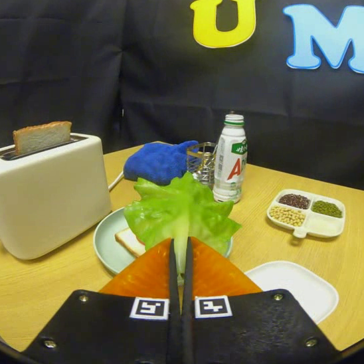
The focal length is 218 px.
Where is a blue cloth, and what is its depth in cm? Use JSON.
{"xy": [158, 161], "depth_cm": 56.7}
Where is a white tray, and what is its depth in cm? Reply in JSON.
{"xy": [296, 286], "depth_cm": 21.0}
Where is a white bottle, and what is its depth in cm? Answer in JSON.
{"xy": [232, 159], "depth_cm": 43.0}
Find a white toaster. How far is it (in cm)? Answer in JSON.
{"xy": [40, 202], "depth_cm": 25.1}
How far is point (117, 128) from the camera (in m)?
1.255
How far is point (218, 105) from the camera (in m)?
0.819
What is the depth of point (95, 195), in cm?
35.0
